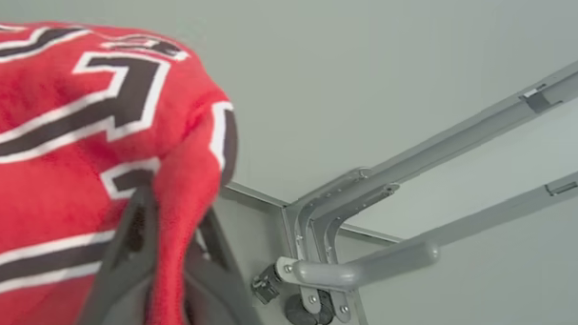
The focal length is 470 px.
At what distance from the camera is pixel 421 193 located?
901 mm

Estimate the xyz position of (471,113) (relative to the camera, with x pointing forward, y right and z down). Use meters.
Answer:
(0.781, 0.265, -0.073)

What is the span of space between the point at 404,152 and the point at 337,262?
24.2cm

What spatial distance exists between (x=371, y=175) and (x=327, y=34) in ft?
1.063

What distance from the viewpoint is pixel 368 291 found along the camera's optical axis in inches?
33.86

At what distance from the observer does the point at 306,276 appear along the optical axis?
0.821m

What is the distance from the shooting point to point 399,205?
929 millimetres

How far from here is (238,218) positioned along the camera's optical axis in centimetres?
86.0

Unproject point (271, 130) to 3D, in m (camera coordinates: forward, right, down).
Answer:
(0.716, -0.027, -0.050)

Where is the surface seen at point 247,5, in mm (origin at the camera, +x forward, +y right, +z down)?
(522, -47, -174)

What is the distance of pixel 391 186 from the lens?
33.65 inches

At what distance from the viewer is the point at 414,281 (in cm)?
81.8

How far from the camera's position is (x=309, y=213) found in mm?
914

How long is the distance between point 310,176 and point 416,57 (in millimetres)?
282

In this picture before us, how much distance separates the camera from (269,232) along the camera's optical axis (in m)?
0.897

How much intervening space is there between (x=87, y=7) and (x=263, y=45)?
0.212m
